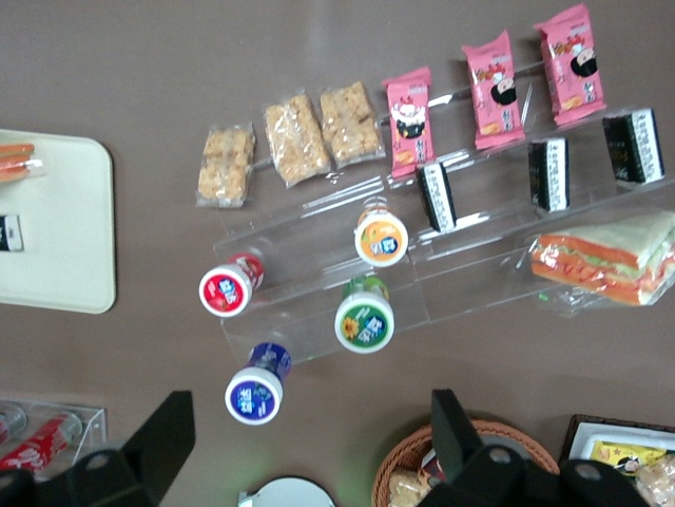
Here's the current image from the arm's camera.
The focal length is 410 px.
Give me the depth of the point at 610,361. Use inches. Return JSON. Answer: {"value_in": 24.1}
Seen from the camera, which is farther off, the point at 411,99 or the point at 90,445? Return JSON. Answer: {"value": "point at 90,445"}
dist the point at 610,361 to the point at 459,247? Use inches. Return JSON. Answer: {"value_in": 11.8}
